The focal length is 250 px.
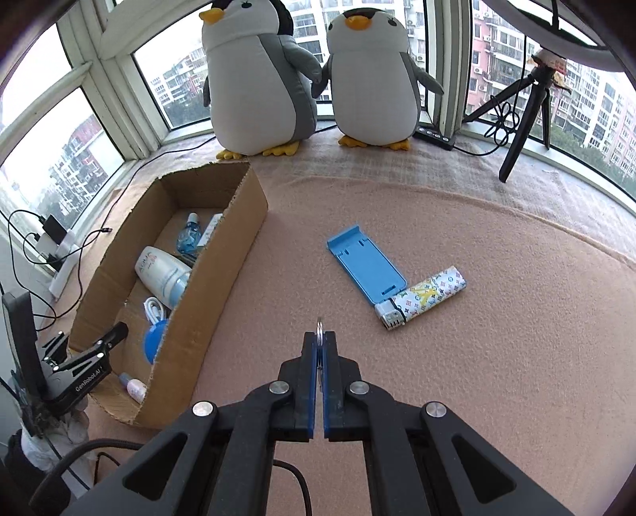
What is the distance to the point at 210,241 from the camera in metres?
0.173

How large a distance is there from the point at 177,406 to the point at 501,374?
0.261 metres

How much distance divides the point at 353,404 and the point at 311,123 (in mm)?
361

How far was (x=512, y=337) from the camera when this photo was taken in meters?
0.156

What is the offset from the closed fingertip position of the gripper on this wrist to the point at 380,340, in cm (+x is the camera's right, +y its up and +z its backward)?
(4.6, -1.3, -5.0)

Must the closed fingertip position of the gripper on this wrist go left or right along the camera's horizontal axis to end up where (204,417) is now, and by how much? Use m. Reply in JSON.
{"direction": "left", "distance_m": 0.034}

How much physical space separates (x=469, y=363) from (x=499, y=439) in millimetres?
73

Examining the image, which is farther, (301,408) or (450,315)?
(450,315)

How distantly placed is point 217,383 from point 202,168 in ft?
0.746

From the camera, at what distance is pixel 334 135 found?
346 mm

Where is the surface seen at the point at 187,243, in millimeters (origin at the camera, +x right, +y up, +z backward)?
(-144, 35, -239)

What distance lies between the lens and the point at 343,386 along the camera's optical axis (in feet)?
0.252

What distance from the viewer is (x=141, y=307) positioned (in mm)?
229

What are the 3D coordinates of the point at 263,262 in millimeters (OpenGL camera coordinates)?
(-54, 13, -235)

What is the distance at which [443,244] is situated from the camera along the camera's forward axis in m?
0.213

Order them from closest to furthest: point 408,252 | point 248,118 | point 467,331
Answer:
point 467,331 < point 408,252 < point 248,118

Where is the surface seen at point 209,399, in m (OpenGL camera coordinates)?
(-0.092, -0.104, -0.173)

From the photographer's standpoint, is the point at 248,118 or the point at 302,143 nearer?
the point at 248,118

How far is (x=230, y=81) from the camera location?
0.799 ft

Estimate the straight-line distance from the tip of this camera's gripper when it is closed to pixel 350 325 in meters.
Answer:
0.065

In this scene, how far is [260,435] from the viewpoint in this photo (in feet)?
0.173

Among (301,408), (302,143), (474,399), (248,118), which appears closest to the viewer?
(301,408)

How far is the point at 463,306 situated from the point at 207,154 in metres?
0.474

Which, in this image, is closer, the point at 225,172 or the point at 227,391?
the point at 227,391

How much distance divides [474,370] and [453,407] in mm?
33

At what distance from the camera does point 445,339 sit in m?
0.170

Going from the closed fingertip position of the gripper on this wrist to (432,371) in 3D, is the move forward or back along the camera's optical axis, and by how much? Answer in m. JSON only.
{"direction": "forward", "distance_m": 0.031}
